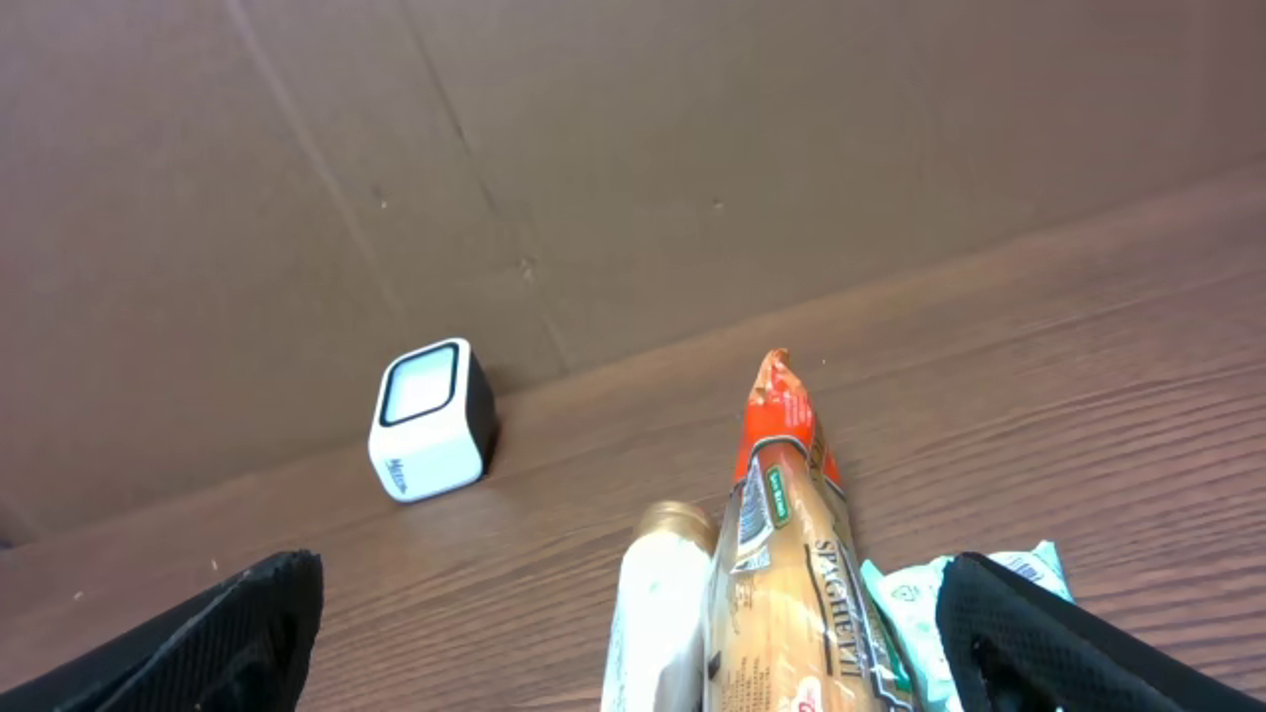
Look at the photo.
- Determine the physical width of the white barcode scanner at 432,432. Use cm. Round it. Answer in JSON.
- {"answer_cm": 11}
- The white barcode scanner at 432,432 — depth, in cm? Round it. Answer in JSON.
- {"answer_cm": 52}
